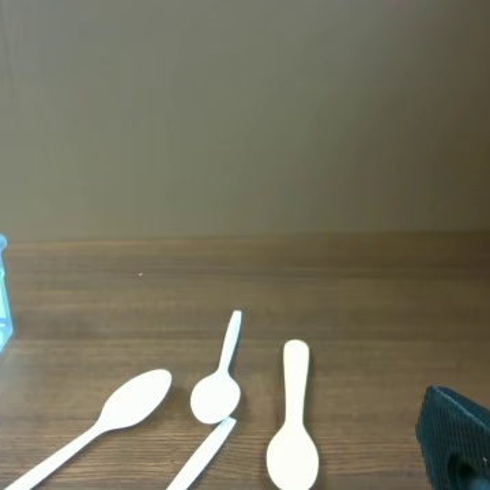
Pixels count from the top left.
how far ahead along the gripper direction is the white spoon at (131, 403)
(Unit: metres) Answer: About 0.188 metres
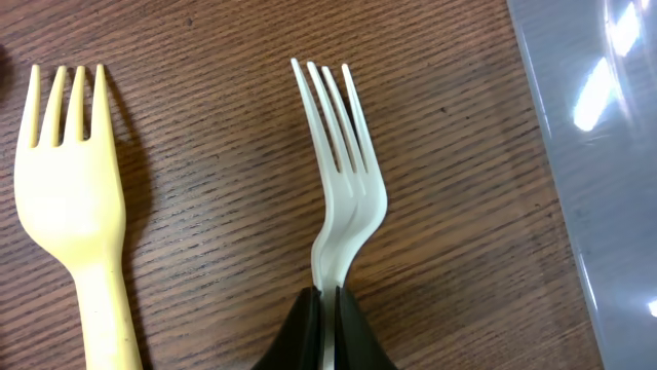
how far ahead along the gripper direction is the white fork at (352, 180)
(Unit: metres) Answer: About 0.019 metres
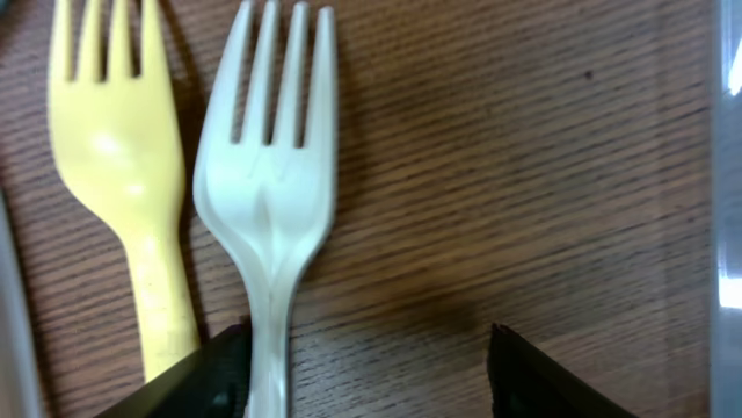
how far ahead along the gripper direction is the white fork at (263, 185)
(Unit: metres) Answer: About 0.007 metres
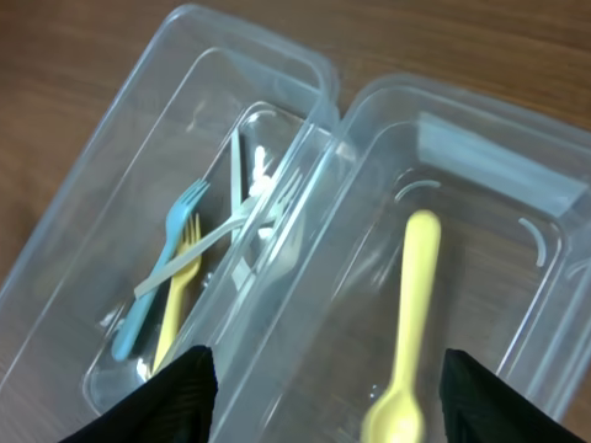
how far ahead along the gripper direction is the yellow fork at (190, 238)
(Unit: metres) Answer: About 0.208 metres
